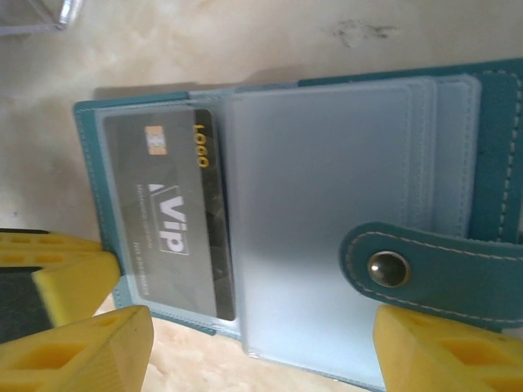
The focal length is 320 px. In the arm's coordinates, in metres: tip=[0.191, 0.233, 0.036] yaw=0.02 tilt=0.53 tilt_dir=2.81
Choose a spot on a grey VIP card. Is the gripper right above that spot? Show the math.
Grey VIP card: at (167, 224)
Where the gripper would land: (290, 290)
Gap right in the picture ≈ -0.054 m
Gap up in the picture ≈ 0.015 m
Picture right, in the arm's axes = (cos(yaw), sin(yaw)) = (cos(0.02), sin(0.02)) = (1.000, 0.020)
Picture up, in the arm's axes = (-sin(yaw), cos(yaw)) = (-0.020, 1.000)
Move = gap right × picture right + gap up × picture up = -0.054 × (1.000, 0.020) + 0.015 × (-0.020, 1.000) = (-0.054, 0.014) m
Goal = tip + move = (0.191, 0.233) + (-0.054, 0.014) = (0.137, 0.247) m
Distance to move = √((-0.054)² + 0.014²) = 0.056 m
Lined up (within 0.02 m)? 0.056 ≥ 0.02, so no
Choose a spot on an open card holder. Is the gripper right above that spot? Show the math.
Open card holder: at (490, 147)
Where the gripper would land: (290, 290)
Gap right in the picture ≈ 0.050 m
Gap up in the picture ≈ 0.051 m
Picture right, in the arm's axes = (cos(yaw), sin(yaw)) = (cos(0.02), sin(0.02)) = (1.000, 0.020)
Picture up, in the arm's axes = (-sin(yaw), cos(yaw)) = (-0.020, 1.000)
Move = gap right × picture right + gap up × picture up = 0.050 × (1.000, 0.020) + 0.051 × (-0.020, 1.000) = (0.049, 0.052) m
Goal = tip + move = (0.191, 0.233) + (0.049, 0.052) = (0.240, 0.285) m
Distance to move = √(0.049² + 0.052²) = 0.071 m
Lined up (within 0.02 m)? 0.071 ≥ 0.02, so no
